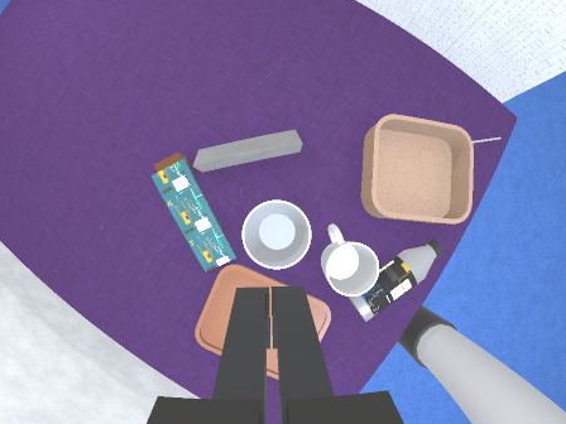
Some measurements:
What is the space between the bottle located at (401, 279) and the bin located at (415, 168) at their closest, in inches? 1.0 in.
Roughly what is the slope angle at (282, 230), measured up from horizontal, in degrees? 0 degrees.
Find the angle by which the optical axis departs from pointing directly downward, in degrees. 1 degree.
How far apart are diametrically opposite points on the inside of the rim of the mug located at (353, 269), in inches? 2.6 in.
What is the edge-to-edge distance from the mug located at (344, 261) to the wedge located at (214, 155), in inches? 4.7 in.
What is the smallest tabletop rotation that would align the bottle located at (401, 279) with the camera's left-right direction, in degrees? 35 degrees.
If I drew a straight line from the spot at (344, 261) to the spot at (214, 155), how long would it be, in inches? 10.1 in.
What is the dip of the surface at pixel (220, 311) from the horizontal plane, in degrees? 0 degrees.
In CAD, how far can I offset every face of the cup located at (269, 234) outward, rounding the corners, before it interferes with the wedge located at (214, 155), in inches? 3.0 in.
